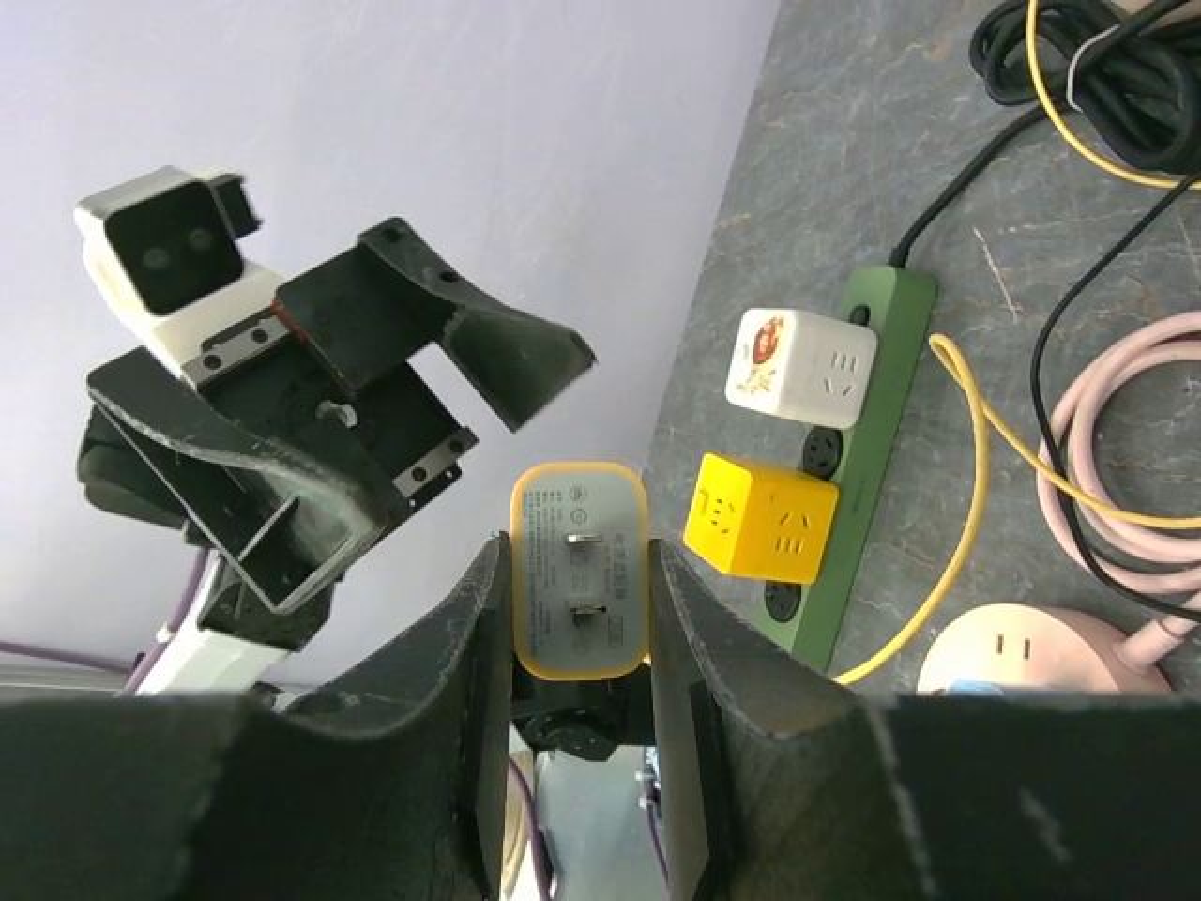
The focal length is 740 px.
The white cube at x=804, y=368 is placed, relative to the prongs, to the right in this shot.
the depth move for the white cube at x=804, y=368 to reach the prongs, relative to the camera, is closer
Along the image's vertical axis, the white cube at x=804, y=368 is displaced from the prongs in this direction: up.
